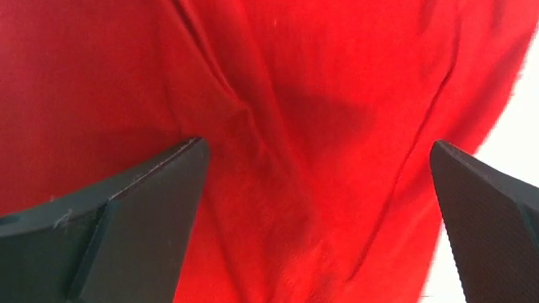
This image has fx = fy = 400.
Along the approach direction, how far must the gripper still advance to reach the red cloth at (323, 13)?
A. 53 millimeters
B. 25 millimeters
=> A. 53 millimeters
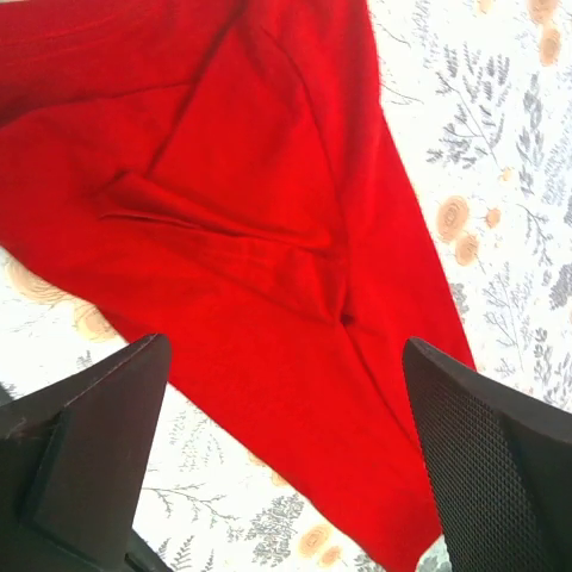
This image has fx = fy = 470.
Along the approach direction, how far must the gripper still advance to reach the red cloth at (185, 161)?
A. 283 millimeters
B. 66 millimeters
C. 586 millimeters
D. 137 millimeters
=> D. 137 millimeters
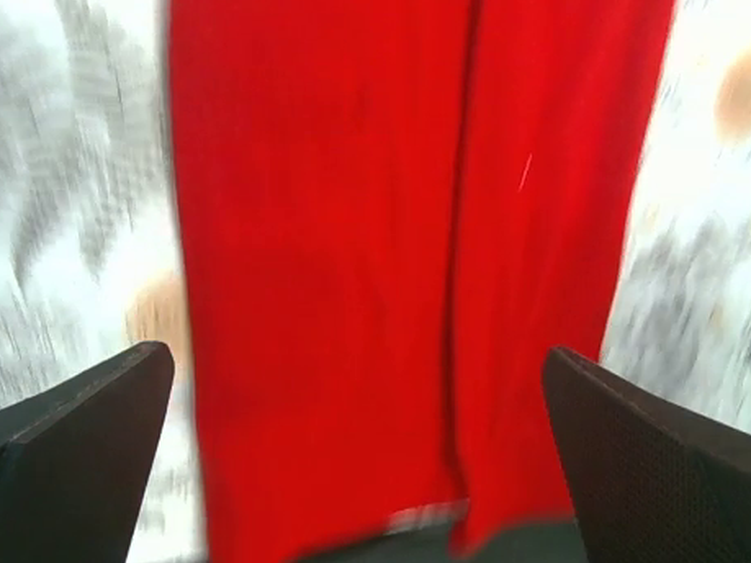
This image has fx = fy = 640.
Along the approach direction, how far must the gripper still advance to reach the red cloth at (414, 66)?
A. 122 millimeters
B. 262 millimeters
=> A. 122 millimeters
